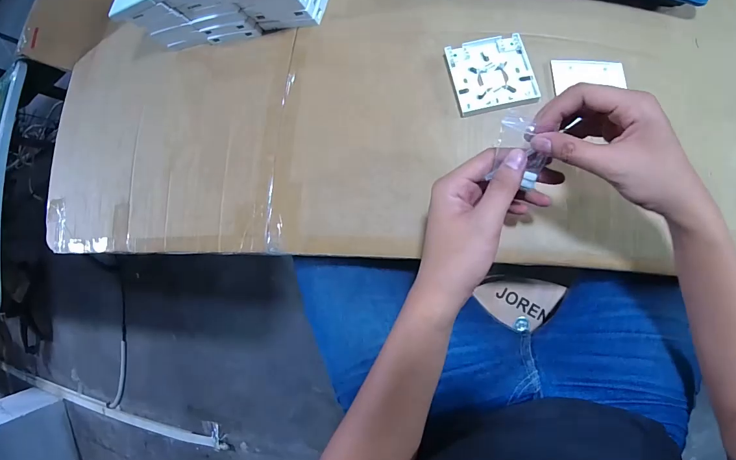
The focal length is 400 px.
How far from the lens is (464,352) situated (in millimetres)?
424

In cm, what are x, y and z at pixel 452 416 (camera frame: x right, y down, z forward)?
(8.1, 18.8, 36.7)

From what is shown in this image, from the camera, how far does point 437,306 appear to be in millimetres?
306

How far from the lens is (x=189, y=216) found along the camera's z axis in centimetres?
51.3

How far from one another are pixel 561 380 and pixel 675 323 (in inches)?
6.37

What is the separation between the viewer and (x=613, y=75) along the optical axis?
1.220 feet

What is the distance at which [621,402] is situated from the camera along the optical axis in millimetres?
328

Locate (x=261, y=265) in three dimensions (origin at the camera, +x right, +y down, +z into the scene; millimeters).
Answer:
(-342, 103, 1246)

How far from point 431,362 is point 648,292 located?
0.941 feet

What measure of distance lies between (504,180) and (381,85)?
0.22 metres

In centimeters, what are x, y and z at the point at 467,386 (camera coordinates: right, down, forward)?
(10.2, 16.6, 39.2)

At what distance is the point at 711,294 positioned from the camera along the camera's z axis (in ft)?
0.81

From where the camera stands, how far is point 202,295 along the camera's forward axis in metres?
1.33

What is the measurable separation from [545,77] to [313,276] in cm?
36.9

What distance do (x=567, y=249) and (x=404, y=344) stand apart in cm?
20.5

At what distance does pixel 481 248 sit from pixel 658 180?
145 millimetres

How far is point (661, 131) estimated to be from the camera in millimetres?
217

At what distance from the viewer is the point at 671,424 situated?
0.31 m

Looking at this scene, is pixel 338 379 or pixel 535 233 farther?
pixel 338 379
